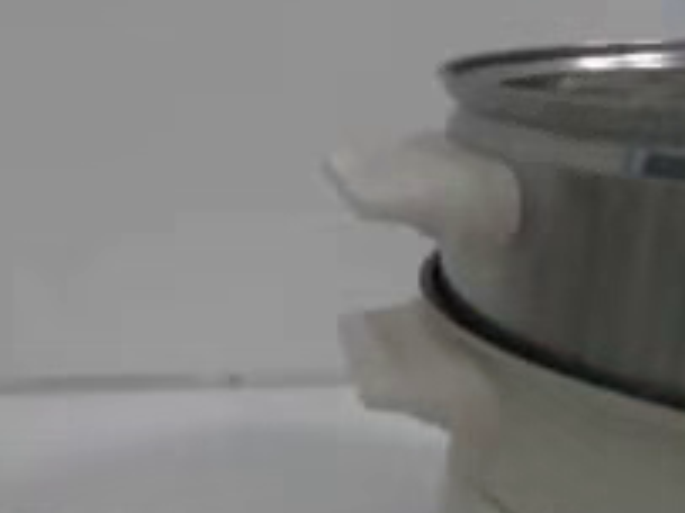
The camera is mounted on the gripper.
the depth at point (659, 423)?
Roughly 11.3in.
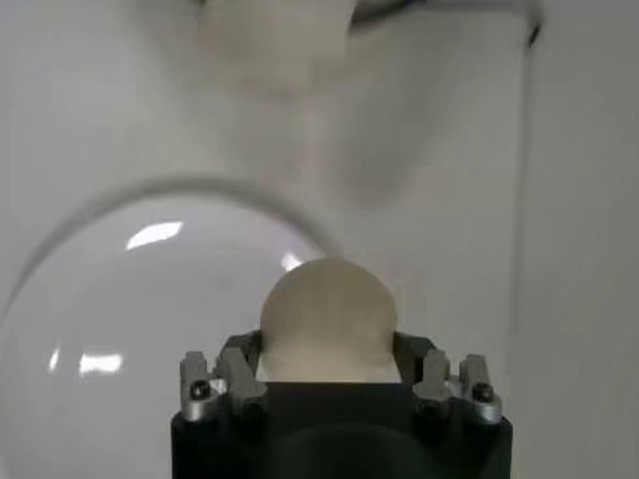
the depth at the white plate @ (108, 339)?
Roughly 14.0in.
